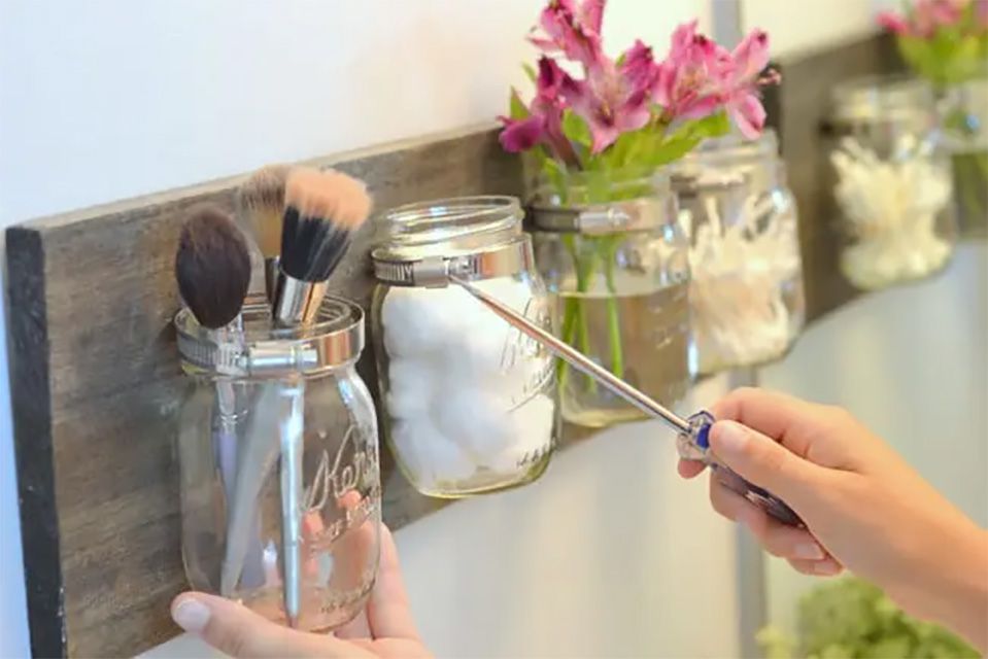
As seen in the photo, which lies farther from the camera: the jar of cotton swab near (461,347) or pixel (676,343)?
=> Pixel (676,343).
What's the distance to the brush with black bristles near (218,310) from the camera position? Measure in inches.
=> 32.1 inches.
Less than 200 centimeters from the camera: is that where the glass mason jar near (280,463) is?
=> Yes.
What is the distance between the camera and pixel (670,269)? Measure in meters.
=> 1.051 meters.
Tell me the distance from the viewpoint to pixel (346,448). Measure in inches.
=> 34.1 inches.
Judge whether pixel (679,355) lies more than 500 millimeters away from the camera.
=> Yes.
